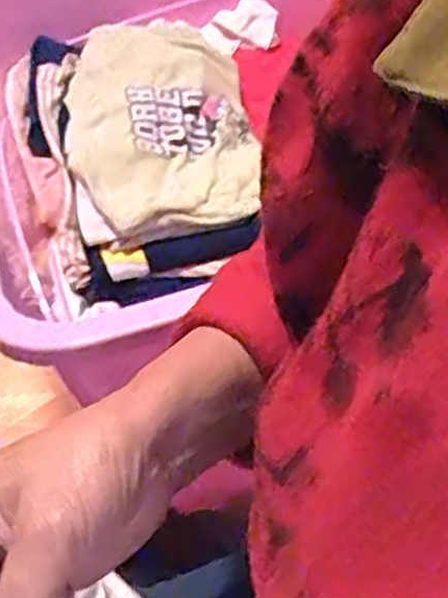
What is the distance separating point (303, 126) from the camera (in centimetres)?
24.2

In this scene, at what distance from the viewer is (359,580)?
20.9cm

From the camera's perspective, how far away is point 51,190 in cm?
97.3

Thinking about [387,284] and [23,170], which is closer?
[387,284]

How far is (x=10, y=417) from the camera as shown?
1.129m

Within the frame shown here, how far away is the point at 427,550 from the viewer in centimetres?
19.2

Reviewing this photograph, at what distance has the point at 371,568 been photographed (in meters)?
0.206

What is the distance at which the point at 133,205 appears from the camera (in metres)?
0.916

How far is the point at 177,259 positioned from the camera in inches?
35.25

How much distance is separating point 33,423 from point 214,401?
854mm

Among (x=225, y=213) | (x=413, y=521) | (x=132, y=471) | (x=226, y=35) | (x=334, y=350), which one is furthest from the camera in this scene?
(x=226, y=35)

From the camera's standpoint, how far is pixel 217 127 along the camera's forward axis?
1.039 meters

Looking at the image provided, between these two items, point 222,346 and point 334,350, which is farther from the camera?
point 222,346

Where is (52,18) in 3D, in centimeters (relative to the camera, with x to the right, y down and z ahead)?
(-25.1, -41.1, 119.0)

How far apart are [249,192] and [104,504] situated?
678 millimetres

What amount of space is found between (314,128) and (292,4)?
1.064 metres

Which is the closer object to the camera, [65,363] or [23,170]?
[65,363]

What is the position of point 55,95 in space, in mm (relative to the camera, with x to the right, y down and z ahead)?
(-217, -263, 1045)

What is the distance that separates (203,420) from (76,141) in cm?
71.2

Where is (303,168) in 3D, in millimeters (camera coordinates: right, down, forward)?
(24, -39, 241)

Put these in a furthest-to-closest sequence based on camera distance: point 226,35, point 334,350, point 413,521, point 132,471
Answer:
point 226,35, point 132,471, point 334,350, point 413,521

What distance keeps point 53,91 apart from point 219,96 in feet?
0.711

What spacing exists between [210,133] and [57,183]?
20.6 centimetres
